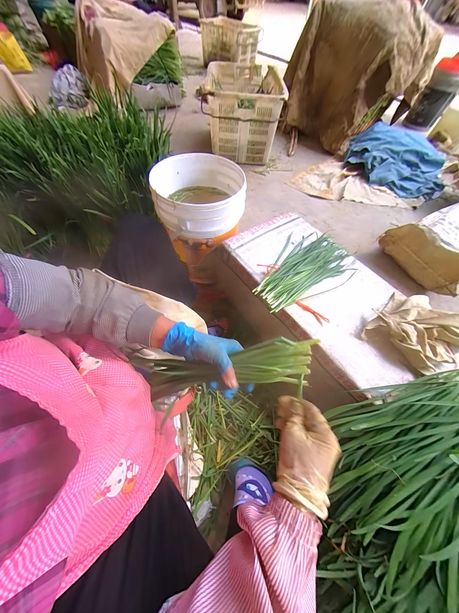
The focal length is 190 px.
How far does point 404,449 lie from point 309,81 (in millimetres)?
2290

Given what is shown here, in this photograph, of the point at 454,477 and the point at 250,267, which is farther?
the point at 250,267

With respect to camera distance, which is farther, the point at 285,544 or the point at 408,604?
the point at 408,604

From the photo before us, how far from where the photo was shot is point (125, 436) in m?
0.263

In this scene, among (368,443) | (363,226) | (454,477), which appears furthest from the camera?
(363,226)

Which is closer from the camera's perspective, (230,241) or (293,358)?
(293,358)

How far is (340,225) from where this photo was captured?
1125mm

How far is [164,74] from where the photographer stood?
5.288 ft

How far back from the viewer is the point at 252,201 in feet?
3.865

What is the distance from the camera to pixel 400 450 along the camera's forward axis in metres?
0.347

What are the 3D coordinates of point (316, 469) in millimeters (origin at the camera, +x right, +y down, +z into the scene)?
(99, 185, 219)

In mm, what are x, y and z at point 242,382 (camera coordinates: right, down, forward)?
(20, 120, 305)

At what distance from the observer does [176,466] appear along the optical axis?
426 mm

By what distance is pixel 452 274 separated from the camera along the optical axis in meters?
0.809

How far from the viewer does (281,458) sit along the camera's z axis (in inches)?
9.31

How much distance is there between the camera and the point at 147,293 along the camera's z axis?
1.285ft

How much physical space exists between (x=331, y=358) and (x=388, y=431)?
0.522ft

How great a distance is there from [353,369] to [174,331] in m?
0.413

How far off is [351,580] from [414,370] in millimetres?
396

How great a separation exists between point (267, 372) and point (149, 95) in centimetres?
246.9

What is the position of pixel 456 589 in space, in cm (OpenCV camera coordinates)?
(28.3, 35.2, 24.1)

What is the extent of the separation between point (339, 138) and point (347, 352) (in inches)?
69.29

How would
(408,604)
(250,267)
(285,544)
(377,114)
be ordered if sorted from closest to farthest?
(285,544) < (408,604) < (250,267) < (377,114)
